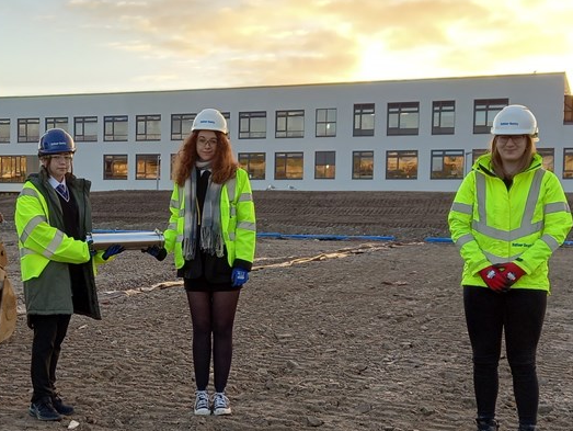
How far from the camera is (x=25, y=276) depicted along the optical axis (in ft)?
19.0

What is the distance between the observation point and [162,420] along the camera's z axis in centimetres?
609

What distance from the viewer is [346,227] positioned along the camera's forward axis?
112 feet

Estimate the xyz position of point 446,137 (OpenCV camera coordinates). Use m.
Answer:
(9.42, -4.62, 54.95)

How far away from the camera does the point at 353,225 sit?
34.7 metres

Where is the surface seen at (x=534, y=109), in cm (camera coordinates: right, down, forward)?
(1388, -599, 5285)

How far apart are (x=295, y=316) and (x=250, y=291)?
8.65ft

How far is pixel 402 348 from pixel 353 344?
50 cm

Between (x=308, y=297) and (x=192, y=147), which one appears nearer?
(x=192, y=147)

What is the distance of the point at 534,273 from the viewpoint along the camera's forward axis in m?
5.33

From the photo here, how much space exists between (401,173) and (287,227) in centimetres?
2227

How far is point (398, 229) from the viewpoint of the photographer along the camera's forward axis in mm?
33165

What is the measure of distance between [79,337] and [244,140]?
49.0m

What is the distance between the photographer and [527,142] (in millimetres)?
5462

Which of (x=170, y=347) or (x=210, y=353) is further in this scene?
(x=170, y=347)

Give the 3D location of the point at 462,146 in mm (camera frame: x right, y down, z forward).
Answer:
(10291, -4050, 54478)

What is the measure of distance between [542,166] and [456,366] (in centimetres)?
325

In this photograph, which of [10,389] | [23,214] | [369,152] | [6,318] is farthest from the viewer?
[369,152]

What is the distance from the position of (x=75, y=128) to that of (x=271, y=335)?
5442cm

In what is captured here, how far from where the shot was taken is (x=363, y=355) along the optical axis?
8797mm

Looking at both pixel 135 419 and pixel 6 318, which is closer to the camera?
pixel 135 419

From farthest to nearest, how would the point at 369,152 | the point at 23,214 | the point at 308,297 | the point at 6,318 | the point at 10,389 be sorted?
the point at 369,152 → the point at 308,297 → the point at 6,318 → the point at 10,389 → the point at 23,214

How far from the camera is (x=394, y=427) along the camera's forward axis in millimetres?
6104
